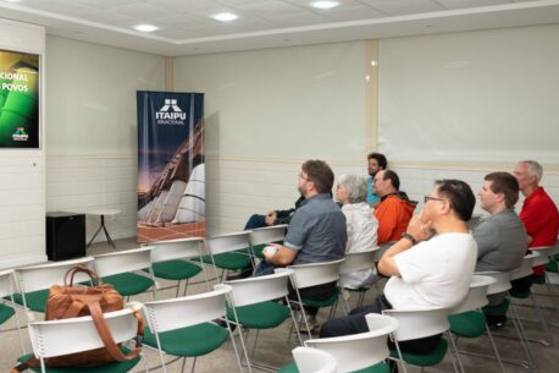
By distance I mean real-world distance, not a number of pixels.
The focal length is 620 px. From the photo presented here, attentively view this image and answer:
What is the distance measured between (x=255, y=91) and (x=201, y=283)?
4.01 m

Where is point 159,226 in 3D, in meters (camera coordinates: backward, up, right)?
(-9.15, -0.60, -1.79)

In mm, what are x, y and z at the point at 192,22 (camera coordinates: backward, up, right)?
(-7726, 2023, -1085)

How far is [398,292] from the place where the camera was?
3.33 meters

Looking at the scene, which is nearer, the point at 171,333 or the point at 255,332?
the point at 171,333

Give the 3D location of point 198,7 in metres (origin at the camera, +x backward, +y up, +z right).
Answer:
(-6.91, 1.97, -0.90)

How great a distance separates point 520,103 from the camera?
7.57m

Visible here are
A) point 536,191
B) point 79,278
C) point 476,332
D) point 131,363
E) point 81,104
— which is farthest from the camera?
point 81,104

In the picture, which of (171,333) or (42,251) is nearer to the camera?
(171,333)

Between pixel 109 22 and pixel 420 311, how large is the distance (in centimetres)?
607

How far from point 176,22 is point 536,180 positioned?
14.9 feet

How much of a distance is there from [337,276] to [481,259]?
989 millimetres

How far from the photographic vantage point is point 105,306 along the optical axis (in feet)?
9.94

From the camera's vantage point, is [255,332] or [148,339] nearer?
[148,339]

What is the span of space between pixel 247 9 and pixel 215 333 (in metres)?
4.51

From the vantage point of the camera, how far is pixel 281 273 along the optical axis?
3.67 meters

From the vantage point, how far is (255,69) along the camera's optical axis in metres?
9.66

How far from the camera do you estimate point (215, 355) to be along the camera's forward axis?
4.52 m

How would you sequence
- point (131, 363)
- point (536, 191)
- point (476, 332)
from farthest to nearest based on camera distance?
point (536, 191) > point (476, 332) > point (131, 363)

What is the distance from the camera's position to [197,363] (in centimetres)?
429

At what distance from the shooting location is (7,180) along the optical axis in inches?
291

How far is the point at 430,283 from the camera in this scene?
3.17 metres

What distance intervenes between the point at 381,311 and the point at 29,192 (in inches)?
226
